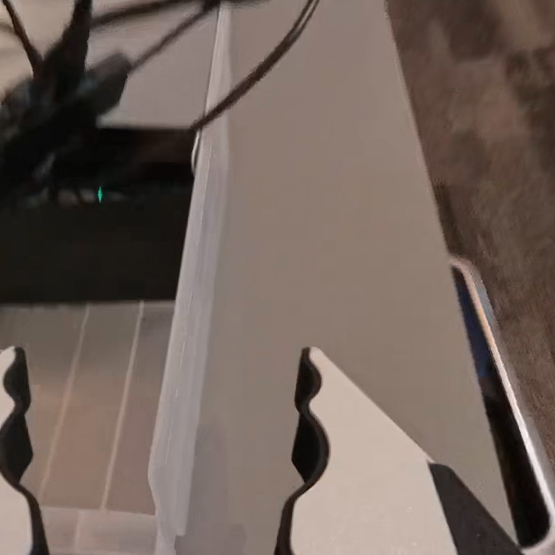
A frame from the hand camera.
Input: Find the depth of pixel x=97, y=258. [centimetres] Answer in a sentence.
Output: Looking through the camera, pixel x=97, y=258 is about 24.7 centimetres away.
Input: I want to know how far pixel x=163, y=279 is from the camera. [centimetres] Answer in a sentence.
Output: Seen from the camera, pixel x=163, y=279 lies at a depth of 26.3 centimetres.
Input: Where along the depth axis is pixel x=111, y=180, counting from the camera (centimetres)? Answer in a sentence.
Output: From the lens, pixel x=111, y=180 is about 25.5 centimetres away.
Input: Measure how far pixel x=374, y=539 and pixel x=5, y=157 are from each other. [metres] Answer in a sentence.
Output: Pixel x=5, y=157 lies at a distance from pixel x=374, y=539 of about 0.220 metres.
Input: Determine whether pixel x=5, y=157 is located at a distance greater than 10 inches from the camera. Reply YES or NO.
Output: NO
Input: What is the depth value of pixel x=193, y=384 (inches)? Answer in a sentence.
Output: Pixel x=193, y=384 is at a depth of 9.2 inches.
